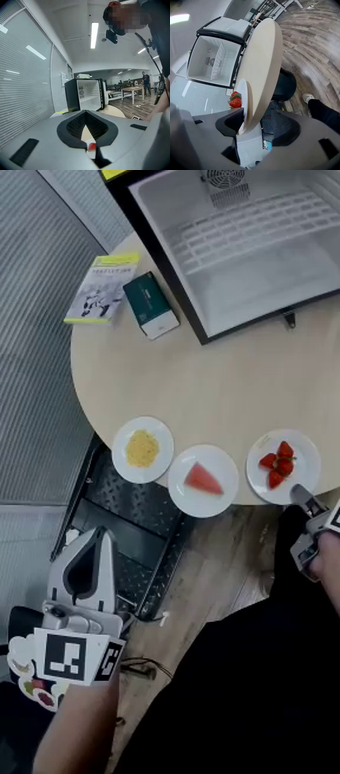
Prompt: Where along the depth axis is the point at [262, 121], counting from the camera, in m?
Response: 0.834m.

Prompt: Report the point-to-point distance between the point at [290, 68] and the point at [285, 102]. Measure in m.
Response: 0.568m.

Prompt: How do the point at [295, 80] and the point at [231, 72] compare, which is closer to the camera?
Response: The point at [231, 72].

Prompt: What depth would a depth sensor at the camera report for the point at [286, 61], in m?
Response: 0.792m.

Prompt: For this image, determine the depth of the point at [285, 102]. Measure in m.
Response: 0.687m.

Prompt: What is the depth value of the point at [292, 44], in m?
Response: 0.690m.

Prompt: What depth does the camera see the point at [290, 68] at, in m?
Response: 0.712m.

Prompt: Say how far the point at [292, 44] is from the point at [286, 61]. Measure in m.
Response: 0.394m.

